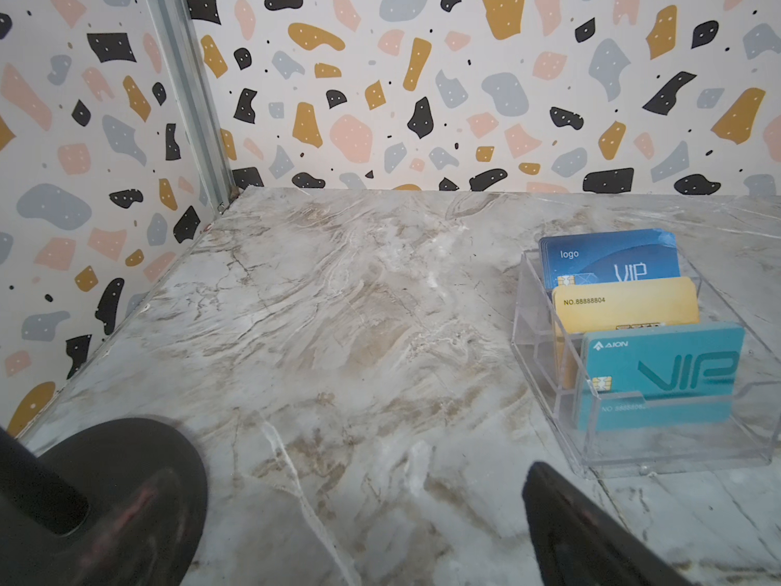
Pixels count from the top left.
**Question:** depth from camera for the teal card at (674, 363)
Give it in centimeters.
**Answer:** About 19.1 centimeters

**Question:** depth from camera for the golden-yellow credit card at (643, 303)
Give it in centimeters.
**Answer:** About 21.0 centimeters

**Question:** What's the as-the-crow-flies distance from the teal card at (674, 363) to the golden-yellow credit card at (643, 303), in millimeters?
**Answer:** About 36 millimeters

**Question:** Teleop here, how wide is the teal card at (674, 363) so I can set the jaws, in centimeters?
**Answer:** About 5.5 centimeters

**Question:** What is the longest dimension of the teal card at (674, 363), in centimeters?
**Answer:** About 7.7 centimeters

